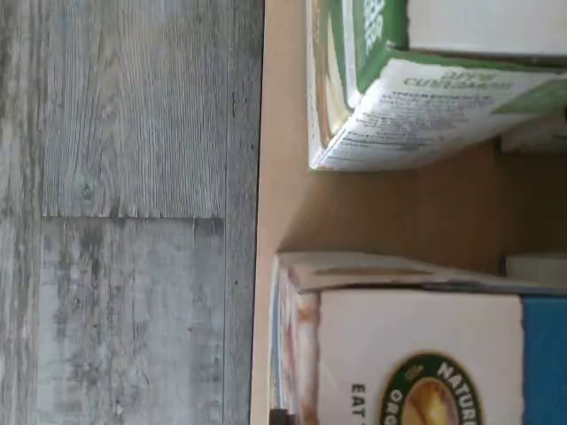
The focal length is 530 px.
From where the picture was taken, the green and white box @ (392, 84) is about 13 cm away.
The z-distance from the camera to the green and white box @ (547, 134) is 26 cm.
